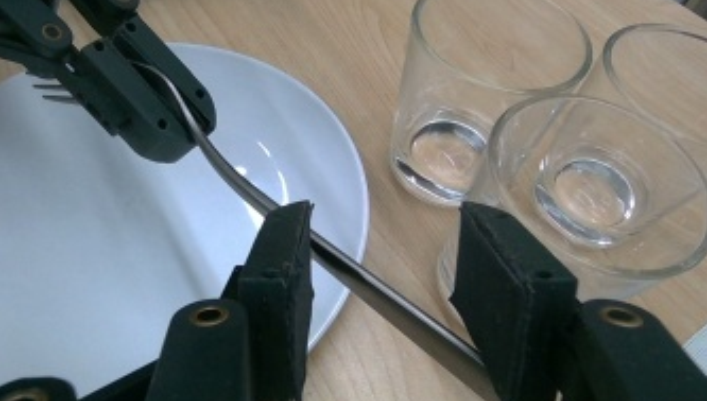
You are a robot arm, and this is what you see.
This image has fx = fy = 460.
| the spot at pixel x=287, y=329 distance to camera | 7.3 centimeters |
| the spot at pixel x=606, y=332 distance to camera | 6.5 centimeters |
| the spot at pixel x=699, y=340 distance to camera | 21.0 centimeters |
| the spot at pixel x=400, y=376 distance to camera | 18.7 centimeters |
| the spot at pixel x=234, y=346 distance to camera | 6.2 centimeters |
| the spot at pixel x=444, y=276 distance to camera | 21.1 centimeters |
